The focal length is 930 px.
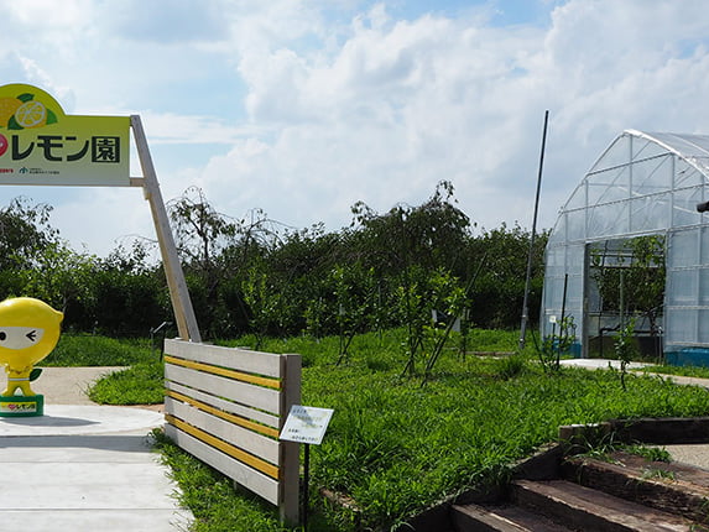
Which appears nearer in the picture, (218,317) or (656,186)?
(656,186)

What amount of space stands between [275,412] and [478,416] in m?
2.31

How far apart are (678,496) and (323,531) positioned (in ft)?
6.60

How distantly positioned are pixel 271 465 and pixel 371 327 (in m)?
11.4

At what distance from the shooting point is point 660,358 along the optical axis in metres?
19.6

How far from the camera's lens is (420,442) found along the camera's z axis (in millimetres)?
6631

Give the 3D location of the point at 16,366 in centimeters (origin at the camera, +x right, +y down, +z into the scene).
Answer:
(-380, 113, 1025)

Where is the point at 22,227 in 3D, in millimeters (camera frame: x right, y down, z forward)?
(-10679, -1255, 29378)

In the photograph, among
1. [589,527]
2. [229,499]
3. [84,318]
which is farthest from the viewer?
[84,318]

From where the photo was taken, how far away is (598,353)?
21.1m

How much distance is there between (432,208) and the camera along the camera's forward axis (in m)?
26.1

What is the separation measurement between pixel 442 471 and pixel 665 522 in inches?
55.9

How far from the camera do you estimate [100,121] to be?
10061 mm

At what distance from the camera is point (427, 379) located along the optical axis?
11.5 meters

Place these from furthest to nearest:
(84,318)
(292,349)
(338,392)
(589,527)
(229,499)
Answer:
(84,318) > (292,349) > (338,392) > (229,499) > (589,527)

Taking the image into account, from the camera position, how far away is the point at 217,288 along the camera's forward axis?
80.4 ft

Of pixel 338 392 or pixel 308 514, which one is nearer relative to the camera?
pixel 308 514

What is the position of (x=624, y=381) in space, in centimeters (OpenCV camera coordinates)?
(280, 121, 985)

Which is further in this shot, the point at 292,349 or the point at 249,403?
the point at 292,349

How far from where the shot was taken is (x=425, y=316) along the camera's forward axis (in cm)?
1283

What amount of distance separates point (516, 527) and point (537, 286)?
21.7 meters

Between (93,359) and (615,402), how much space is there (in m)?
12.1

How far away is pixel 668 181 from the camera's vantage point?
18423 millimetres
